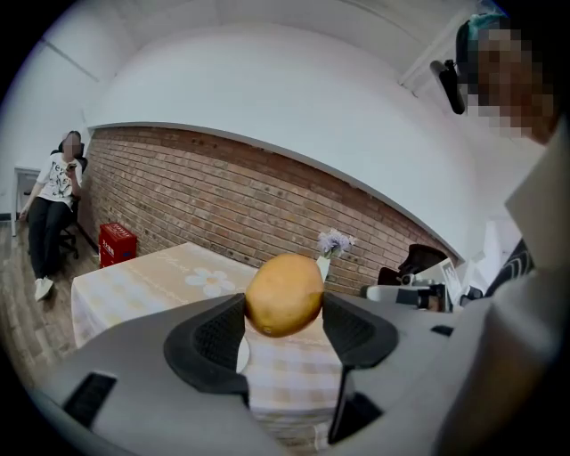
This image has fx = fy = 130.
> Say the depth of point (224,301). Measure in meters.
0.077 m
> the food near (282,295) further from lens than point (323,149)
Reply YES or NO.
NO
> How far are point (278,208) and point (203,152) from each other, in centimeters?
66.6 cm
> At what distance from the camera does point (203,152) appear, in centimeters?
78.1 cm
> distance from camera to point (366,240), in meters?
0.897 m
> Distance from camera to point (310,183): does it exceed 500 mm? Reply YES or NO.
YES
